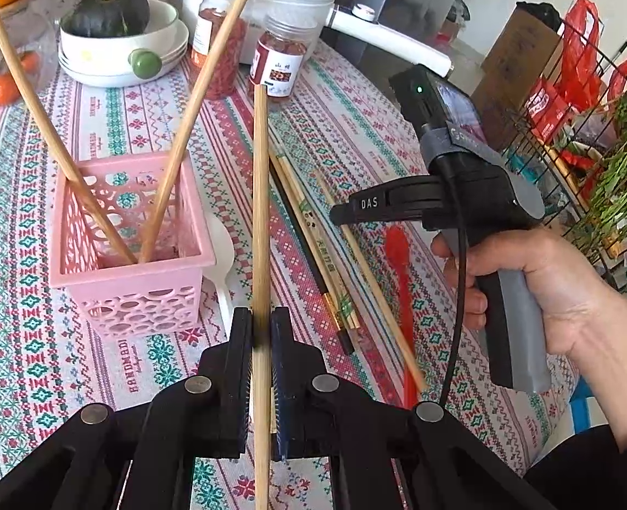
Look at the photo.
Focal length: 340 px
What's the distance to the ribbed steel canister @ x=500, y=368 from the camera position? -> This image doesn't seem to have a ribbed steel canister in it.
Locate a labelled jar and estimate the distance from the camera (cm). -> x=281, y=56, 32.2 cm
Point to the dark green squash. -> x=113, y=11
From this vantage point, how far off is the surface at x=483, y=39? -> 218.9 cm
